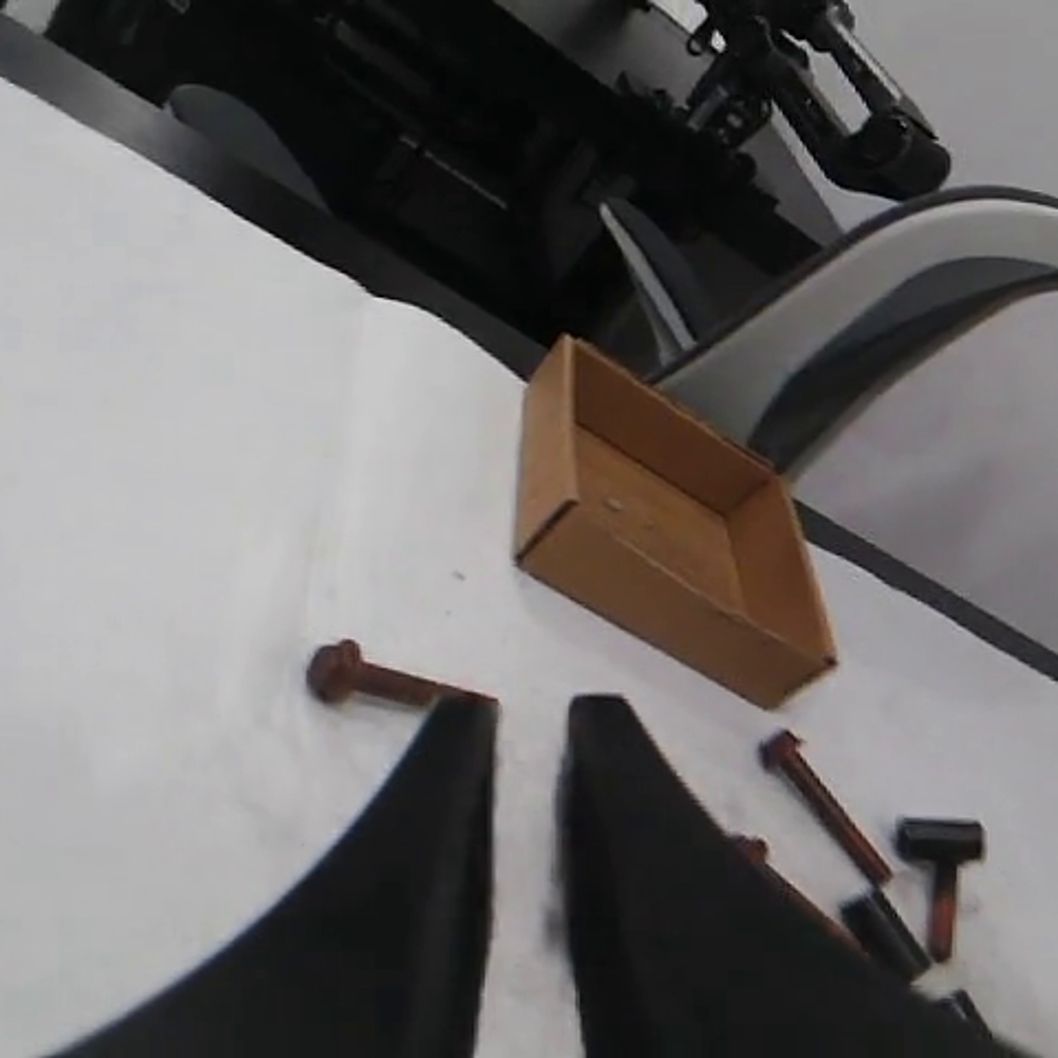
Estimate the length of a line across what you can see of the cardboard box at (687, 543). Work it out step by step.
Physical size ≈ 17.1 cm
Edges: (523, 435), (832, 639)
Apparent size = √((832 - 523)² + (639 - 435)²) = 370 px
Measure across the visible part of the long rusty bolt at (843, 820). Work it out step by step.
Physical size ≈ 7.2 cm
Edges: (770, 740), (892, 873)
Apparent size = √((892 - 770)² + (873 - 740)²) = 180 px
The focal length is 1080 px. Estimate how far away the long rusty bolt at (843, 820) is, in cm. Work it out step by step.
Depth = focal length · physical size / apparent size = 1080 · 7.2 / 180 = 43.2 cm
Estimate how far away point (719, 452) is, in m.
0.594
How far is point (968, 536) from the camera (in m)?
1.148
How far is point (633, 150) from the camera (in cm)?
124.2
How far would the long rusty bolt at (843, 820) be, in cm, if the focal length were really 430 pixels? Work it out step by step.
Depth = focal length · physical size / apparent size = 430 · 7.2 / 180 = 17.2 cm
